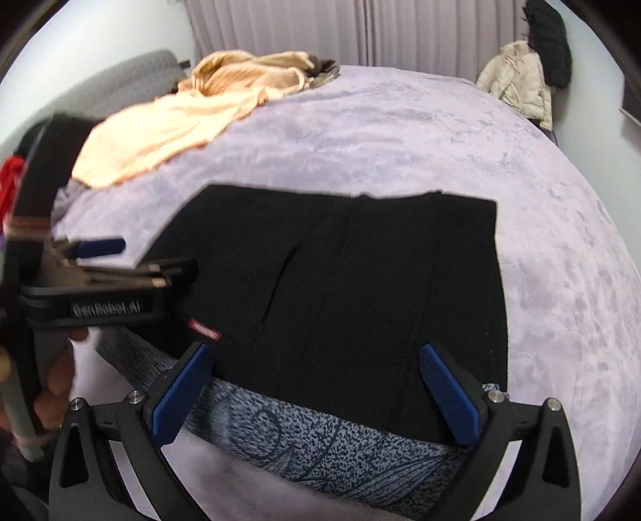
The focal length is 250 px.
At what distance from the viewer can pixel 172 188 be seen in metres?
0.345

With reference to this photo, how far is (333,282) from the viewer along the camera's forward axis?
13.9cm

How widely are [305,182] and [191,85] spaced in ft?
2.955

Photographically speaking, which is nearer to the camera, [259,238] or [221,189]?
[259,238]

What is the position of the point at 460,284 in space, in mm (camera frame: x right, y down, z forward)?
(84, 7, 123)

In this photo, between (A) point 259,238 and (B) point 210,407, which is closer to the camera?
(B) point 210,407

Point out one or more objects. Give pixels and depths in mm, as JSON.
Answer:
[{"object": "speckled grey cloth", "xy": [321, 445], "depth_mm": 91}]

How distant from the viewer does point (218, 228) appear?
182 millimetres

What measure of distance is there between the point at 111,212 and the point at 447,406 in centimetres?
55.5

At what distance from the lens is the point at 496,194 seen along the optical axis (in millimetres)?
239

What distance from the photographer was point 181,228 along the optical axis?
19.3 cm

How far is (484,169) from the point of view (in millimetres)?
274

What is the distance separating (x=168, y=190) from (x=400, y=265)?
388 millimetres

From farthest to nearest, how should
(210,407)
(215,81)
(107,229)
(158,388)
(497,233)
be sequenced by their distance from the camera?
(215,81), (107,229), (497,233), (210,407), (158,388)

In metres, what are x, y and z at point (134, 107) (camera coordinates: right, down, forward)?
(-0.638, -0.586, 0.543)

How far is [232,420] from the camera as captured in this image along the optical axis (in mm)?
101

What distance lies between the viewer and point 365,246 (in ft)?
0.495

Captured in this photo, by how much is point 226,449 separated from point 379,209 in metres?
0.179
